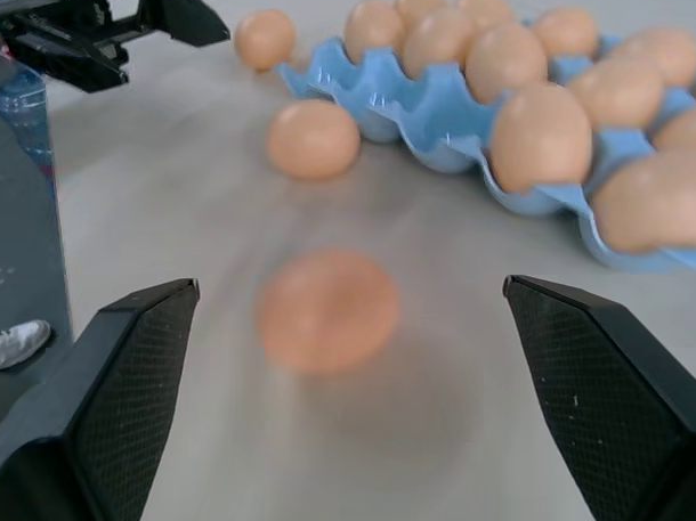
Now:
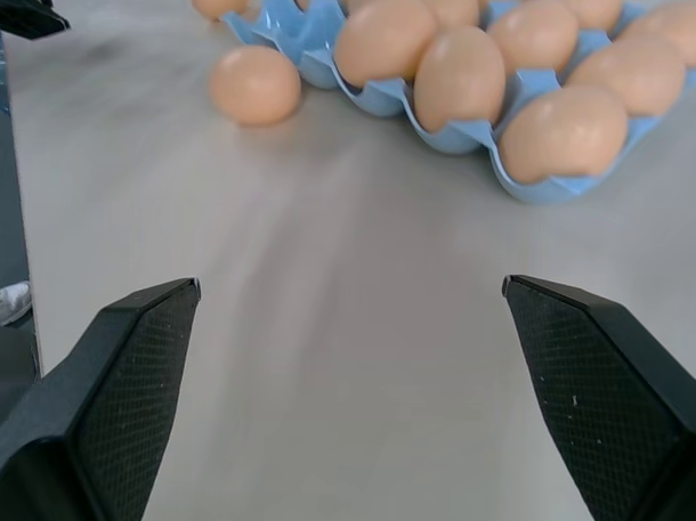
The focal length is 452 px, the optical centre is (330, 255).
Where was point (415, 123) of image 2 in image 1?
[493, 184]
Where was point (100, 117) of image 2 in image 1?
[144, 168]
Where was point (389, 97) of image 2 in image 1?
[463, 156]
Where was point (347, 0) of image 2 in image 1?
[403, 54]
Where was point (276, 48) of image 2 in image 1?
[334, 102]
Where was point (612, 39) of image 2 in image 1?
[695, 97]
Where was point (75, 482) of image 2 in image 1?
on the gripper
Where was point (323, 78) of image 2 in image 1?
[383, 132]
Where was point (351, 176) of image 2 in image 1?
[419, 238]
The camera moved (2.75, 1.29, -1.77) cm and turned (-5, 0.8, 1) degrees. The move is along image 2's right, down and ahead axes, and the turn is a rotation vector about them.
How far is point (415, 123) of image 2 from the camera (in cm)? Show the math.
Match in image 1: (493, 184)
Lens distortion: small
Without the rotation = (493, 184) rotated by (5, -0.8, -1) degrees = (487, 141)
Shift in x = 487 − 415 = 72 px
Pixels from centre = 487 − 330 = 157 px
Depth = (focal length × move right − pixels from centre × move ahead) / shift = (452 × 2.75 − 157 × (-1.77)) / 72 = (1243 − (-277.89)) / 72 = 1520.89 / 72 = 21.1 cm
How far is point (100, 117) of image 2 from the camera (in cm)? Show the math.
Match in image 1: (144, 168)
Lens distortion: small
Without the rotation = (144, 168) rotated by (5, -0.8, -1) degrees = (131, 129)
Shift in x = 131 − 100 = 31 px
Pixels from centre = 131 − 330 = -199 px
Depth = (focal length × move right − pixels from centre × move ahead) / shift = (452 × 2.75 − (-199) × (-1.77)) / 31 = (1243 − 352.23) / 31 = 890.77 / 31 = 28.7 cm
